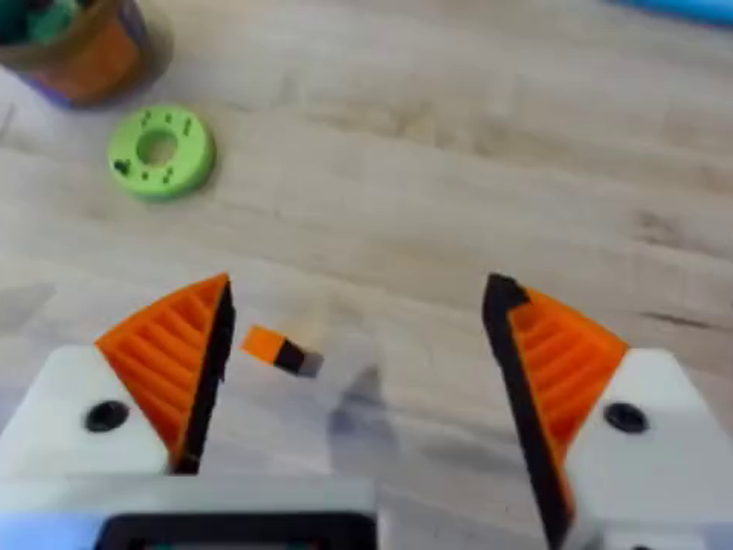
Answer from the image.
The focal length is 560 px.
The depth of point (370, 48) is 51.6 cm.
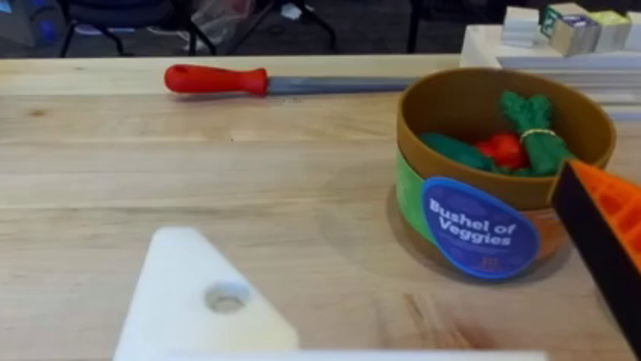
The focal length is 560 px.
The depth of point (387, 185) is 47.0 cm.
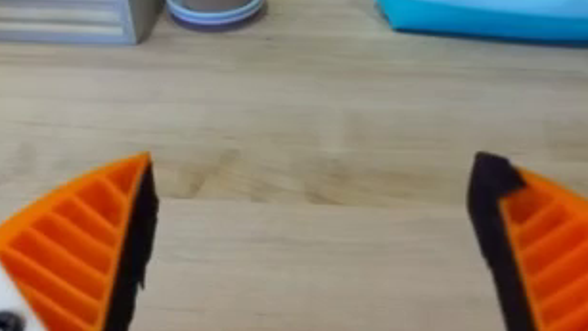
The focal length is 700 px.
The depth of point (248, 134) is 45.0 cm.
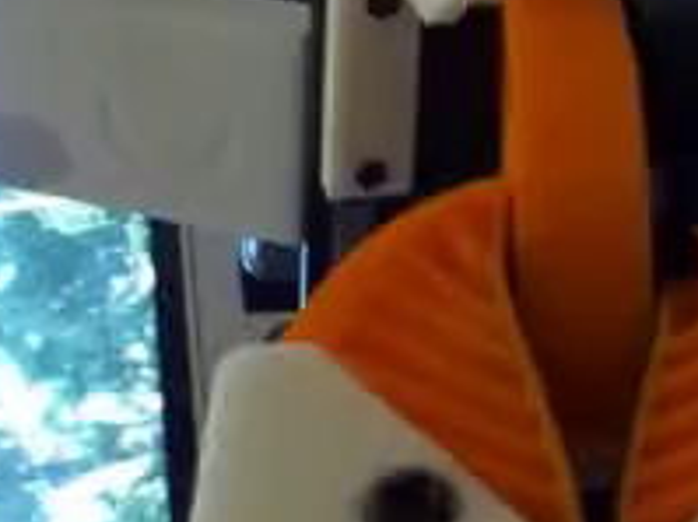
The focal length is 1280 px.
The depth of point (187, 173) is 31.5 cm.
